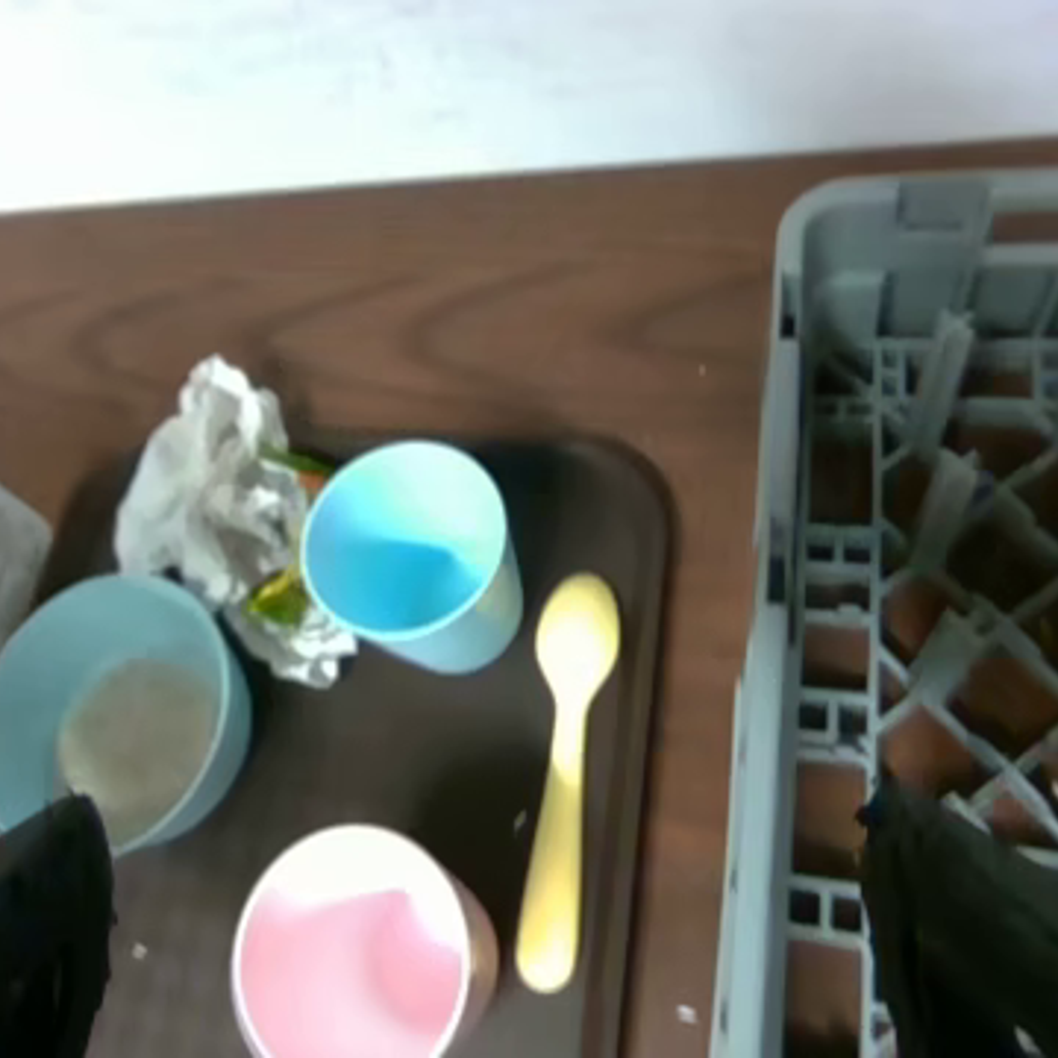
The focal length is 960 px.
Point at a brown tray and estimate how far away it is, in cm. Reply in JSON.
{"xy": [407, 750], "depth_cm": 39.8}
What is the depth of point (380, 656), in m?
0.418
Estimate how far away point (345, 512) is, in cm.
36.6
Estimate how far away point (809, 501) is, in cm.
38.9
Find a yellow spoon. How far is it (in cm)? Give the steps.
Pixel: (577, 636)
Opposite edges: (554, 992), (582, 573)
Size in pixels = √((582 - 554)² + (992 - 573)²) = 420 px
Actual size ≈ 16.1 cm
Distance from the camera = focal length · actual size / size in pixels = 960 · 16.1 / 420 = 36.8 cm
